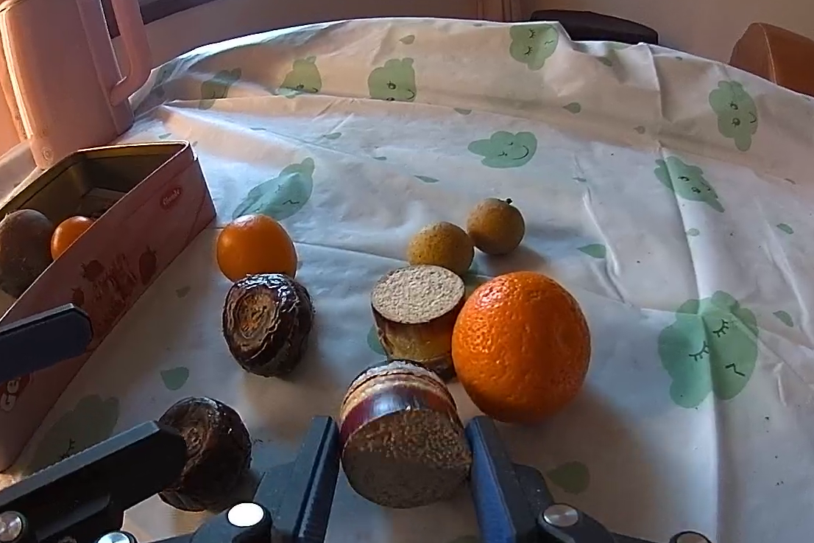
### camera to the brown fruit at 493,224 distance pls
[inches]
Its depth is about 7 inches.

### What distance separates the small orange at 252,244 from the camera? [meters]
It's roughly 0.18 meters from the lens.

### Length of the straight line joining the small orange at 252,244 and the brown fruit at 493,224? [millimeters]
Around 103 millimeters.

